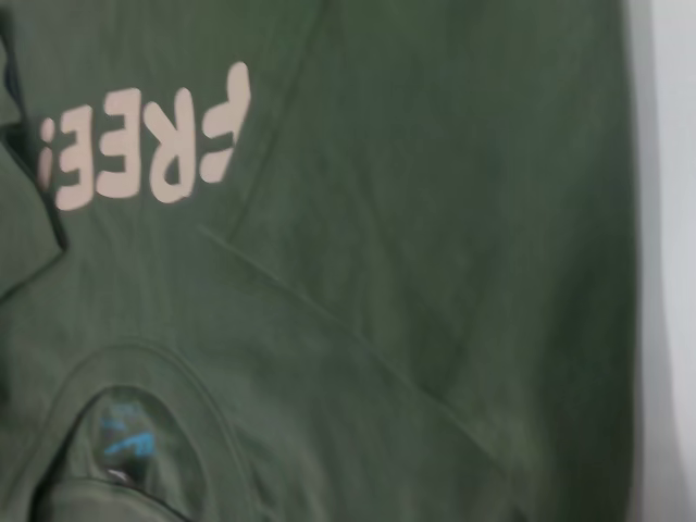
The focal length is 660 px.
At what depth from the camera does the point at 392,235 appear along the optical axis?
231 mm

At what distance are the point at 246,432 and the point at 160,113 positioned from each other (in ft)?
0.503

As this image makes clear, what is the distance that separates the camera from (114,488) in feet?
1.076

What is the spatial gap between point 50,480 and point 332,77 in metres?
0.273

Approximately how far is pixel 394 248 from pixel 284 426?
0.086m

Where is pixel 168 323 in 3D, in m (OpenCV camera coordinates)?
(-0.086, 0.028, 0.305)

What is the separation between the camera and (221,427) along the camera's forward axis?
0.924 feet

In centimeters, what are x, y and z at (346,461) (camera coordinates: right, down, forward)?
(-0.3, 7.2, 24.1)

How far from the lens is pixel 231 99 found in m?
0.284

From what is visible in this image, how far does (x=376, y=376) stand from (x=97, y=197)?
193 mm

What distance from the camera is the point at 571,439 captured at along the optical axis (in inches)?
7.56

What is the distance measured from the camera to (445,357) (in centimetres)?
21.7

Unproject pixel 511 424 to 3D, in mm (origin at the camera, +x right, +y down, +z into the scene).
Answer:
(48, 49, 202)

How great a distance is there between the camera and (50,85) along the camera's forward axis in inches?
14.71

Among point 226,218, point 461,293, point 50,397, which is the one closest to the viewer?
point 461,293

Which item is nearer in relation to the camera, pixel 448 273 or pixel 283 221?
pixel 448 273

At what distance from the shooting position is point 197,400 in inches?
11.47

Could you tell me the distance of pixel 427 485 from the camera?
22.0cm

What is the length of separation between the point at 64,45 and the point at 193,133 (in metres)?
0.126

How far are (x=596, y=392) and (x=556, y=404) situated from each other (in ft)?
0.041

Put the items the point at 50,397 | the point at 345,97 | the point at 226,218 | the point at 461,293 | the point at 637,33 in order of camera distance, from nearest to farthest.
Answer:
1. the point at 637,33
2. the point at 461,293
3. the point at 345,97
4. the point at 226,218
5. the point at 50,397
